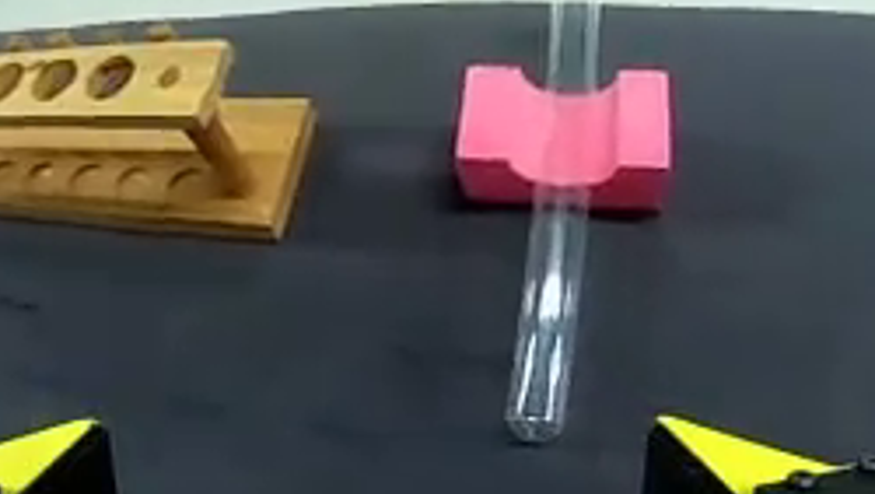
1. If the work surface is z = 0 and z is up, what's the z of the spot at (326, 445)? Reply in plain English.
It's 0 mm up.
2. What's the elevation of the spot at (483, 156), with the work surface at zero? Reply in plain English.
Its height is 32 mm.
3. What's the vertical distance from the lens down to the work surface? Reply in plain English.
It's 253 mm up.
